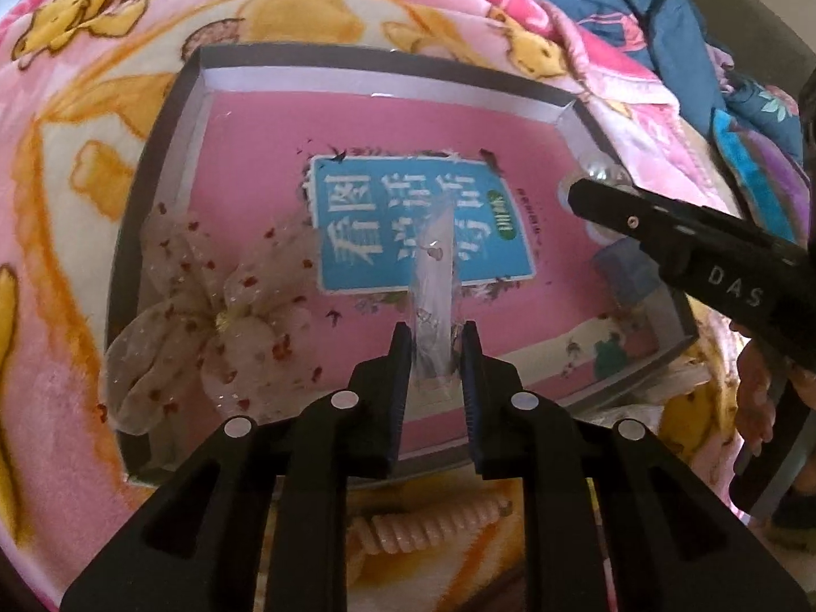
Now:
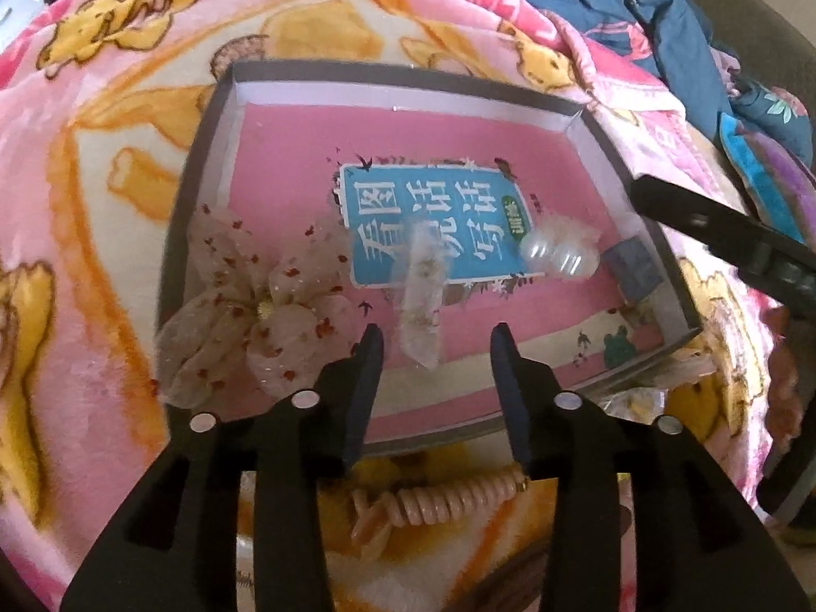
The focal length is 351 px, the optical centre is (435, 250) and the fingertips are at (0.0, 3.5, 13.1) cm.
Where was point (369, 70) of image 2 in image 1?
[346, 54]
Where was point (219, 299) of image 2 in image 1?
[171, 312]
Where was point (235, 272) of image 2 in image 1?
[191, 279]
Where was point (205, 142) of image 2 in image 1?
[165, 133]
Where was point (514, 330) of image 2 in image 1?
[485, 331]
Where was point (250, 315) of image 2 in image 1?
[206, 328]
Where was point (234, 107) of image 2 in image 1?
[200, 94]
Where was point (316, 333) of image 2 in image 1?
[273, 353]
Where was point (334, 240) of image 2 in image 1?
[299, 243]
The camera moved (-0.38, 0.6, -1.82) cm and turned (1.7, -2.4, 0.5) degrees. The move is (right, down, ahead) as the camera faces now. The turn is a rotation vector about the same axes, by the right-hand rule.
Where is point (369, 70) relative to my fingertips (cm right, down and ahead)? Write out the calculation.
In image 1: (346, 54)
Lens distortion: too large to triangulate
Depth by eye ≈ 22.2 cm
Right of the camera ≈ -4.6 cm
Down from the camera ≈ -12.7 cm
Offset = (right, down, depth) - fingertips = (-4.6, -12.7, 22.2) - (0.0, 3.5, 13.1) = (-4.6, -16.2, 9.1) cm
Between the fingers? no
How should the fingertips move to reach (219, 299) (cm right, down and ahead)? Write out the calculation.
In image 1: (171, 312)
Lens distortion: too large to triangulate
Depth by eye ≈ 11.6 cm
Right of the camera ≈ -8.4 cm
Down from the camera ≈ 1.9 cm
Offset = (right, down, depth) - fingertips = (-8.4, 1.9, 11.6) - (0.0, 3.5, 13.1) = (-8.4, -1.6, -1.5) cm
Between the fingers? no
